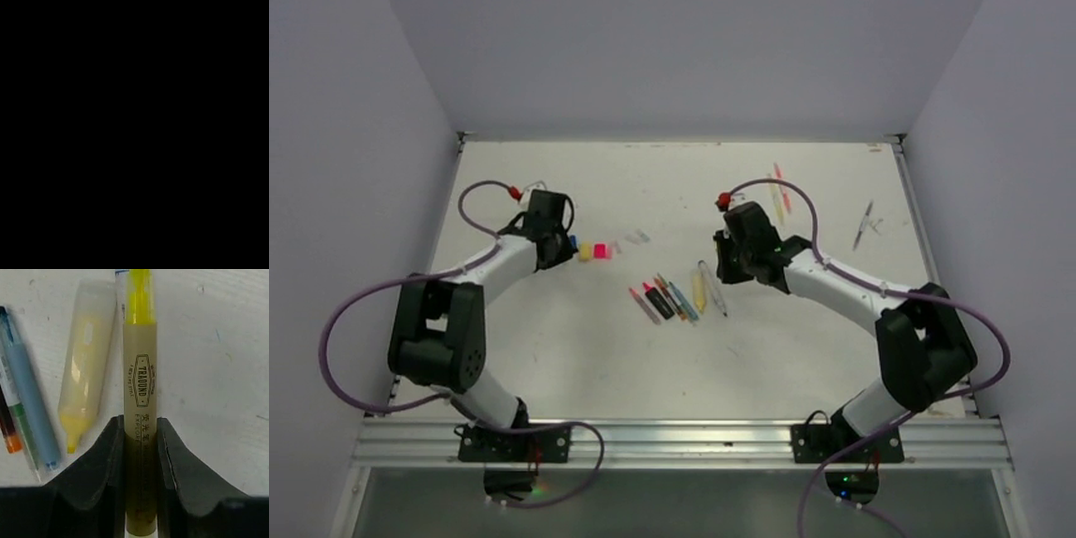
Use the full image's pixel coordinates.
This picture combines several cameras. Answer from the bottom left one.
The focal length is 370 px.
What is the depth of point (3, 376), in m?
0.23
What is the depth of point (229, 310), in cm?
20.7
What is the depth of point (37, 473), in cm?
23.7
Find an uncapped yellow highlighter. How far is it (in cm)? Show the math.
Position in the image: (140, 341)
Opposite edges: (124, 392), (156, 392)
Span in the image = 156 - 124 = 32 px
Real span ≈ 1.0 cm
Distance from the camera = focal length × real span / span in the image = 370 × 1.0 / 32 = 11.6 cm
